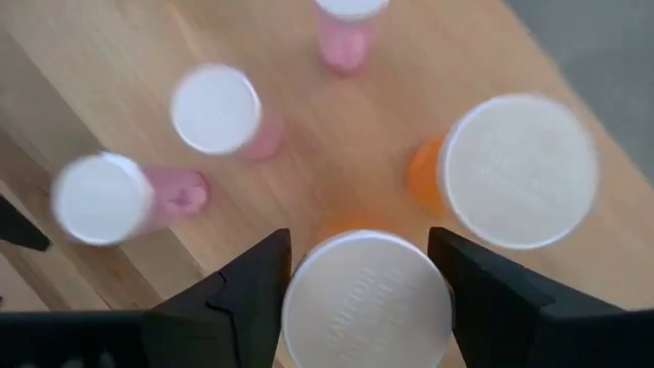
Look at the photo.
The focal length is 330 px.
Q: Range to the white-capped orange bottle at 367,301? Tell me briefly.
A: Approximately 3.1 in.
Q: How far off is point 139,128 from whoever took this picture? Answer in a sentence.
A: Its depth is about 6.2 in.
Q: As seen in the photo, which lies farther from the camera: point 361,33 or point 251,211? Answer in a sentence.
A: Point 251,211 lies farther out.
